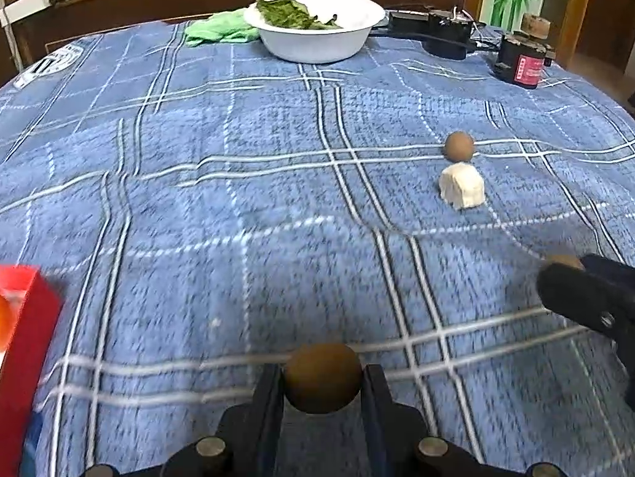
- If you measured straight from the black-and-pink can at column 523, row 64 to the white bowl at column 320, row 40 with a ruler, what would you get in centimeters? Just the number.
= 22.5
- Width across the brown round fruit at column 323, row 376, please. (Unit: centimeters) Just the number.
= 2.4
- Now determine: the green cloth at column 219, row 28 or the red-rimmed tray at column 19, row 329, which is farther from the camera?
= green cloth
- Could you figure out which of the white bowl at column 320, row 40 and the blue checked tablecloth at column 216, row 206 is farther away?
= white bowl
